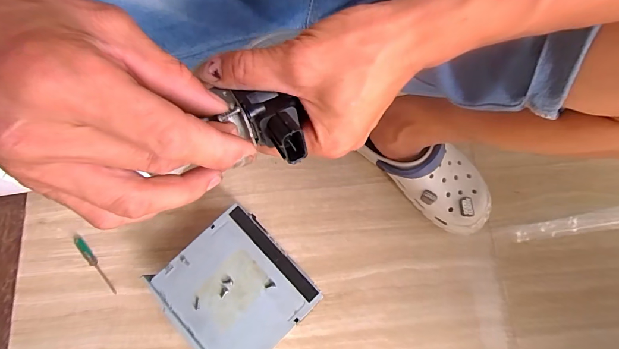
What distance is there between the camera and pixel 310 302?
43.5cm

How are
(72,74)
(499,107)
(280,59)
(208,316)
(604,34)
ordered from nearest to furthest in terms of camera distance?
(72,74) → (280,59) → (604,34) → (499,107) → (208,316)

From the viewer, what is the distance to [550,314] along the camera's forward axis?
51.9cm

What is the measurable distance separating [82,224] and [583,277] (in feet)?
2.609

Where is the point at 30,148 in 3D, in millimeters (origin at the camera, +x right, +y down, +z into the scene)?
(-99, -9, 121)

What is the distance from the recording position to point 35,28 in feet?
0.390

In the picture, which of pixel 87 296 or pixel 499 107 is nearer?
pixel 499 107

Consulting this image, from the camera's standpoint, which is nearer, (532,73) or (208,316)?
(532,73)

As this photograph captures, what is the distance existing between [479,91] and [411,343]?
39.7 cm

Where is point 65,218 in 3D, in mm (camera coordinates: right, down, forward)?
(-387, 70, 541)

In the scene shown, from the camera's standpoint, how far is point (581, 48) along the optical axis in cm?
22.5

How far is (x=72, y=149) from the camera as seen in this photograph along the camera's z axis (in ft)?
0.425

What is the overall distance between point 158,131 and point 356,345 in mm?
490

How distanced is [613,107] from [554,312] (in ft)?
1.364

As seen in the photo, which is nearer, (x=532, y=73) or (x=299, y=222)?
(x=532, y=73)

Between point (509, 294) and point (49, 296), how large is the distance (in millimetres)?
701

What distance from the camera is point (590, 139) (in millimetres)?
266

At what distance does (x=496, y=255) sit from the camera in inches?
21.53

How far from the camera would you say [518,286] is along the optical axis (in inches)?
20.86

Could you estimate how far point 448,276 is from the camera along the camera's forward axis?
0.542 meters

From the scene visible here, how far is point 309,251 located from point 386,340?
17.6 cm

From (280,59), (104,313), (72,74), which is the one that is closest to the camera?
(72,74)

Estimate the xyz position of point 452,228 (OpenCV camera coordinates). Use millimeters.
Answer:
(221, 83, 523)
